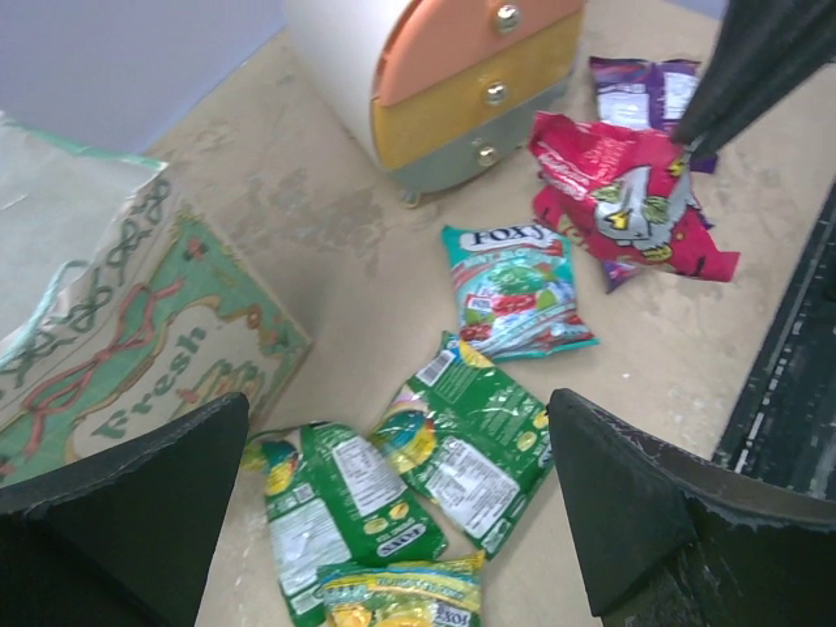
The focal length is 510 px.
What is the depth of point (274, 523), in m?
0.405
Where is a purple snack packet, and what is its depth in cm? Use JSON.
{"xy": [643, 94], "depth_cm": 58.8}
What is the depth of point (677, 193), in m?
0.164
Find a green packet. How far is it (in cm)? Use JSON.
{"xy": [341, 508], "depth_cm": 40.5}
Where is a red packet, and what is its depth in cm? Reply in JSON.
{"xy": [617, 195], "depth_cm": 17.2}
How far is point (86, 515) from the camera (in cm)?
7.7
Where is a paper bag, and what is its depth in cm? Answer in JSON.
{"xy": [166, 325], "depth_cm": 29.7}
